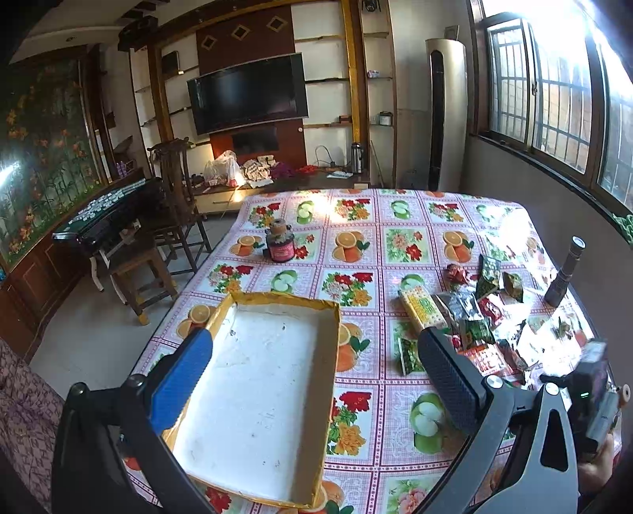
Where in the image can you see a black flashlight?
(564,273)

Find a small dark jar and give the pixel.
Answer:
(280,246)

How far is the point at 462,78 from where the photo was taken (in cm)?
129.3

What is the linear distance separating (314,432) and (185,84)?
304.5cm

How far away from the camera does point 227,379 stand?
301 mm

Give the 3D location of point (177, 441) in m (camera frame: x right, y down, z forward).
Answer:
(-0.175, 0.231, 0.209)

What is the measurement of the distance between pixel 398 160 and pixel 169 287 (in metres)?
2.222

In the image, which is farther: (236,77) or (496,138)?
(236,77)

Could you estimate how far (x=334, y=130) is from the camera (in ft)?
7.089

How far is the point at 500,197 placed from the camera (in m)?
1.365

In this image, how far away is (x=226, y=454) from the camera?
0.211 meters

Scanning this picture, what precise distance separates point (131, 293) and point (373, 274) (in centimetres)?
151.8

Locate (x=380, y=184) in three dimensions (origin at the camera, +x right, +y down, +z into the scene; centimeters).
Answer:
(67.1, -77.2, 232.3)

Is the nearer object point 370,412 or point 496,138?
point 370,412

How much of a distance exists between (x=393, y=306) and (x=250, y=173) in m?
2.206

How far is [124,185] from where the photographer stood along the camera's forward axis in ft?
7.367

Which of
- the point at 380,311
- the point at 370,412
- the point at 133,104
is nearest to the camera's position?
the point at 370,412

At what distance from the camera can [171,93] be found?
1.928m

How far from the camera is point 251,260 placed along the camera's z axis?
52.4 cm
